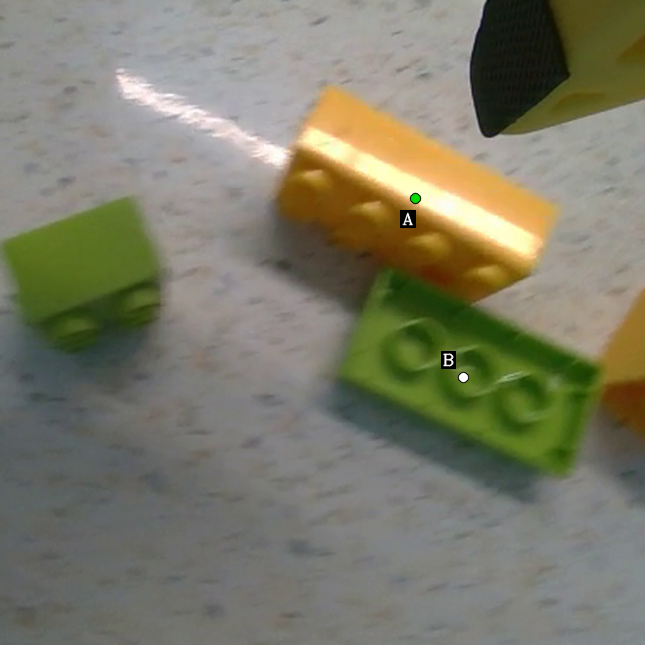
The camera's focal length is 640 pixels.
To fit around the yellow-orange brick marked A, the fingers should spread 32 mm.
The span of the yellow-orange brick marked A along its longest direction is 63 mm.
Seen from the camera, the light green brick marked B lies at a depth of 163 mm.
